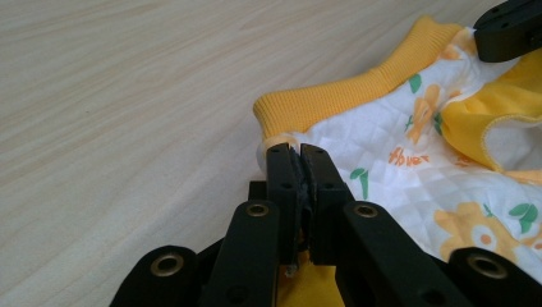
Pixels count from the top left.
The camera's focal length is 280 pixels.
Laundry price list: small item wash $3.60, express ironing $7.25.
**How long would a straight line from the ribbed yellow collar at column 357, row 96 to the garment at column 395, row 173 be in cm? Digits only.**
4.3

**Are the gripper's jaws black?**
Yes, the gripper's jaws are black.

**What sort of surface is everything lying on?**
a pale wood-grain surface

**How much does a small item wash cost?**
$3.60

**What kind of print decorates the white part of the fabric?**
orange flowers and green leaves

**Which is nearer in depth, the ribbed yellow collar at column 357, row 96 or the point at column 263, row 44?**
ribbed yellow collar at column 357, row 96

